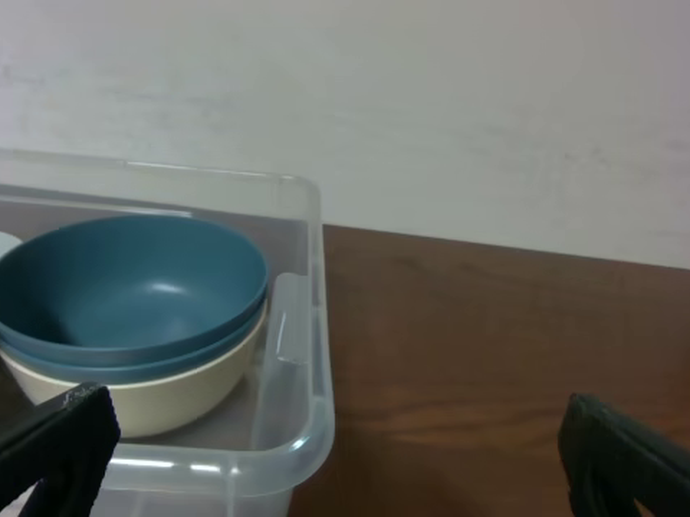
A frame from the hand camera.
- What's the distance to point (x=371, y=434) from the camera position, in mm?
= 325
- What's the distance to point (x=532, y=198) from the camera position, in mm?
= 614
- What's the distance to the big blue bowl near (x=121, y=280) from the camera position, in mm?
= 343
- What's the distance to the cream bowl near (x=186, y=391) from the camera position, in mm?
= 251
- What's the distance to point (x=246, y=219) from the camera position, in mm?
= 367
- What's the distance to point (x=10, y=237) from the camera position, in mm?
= 356
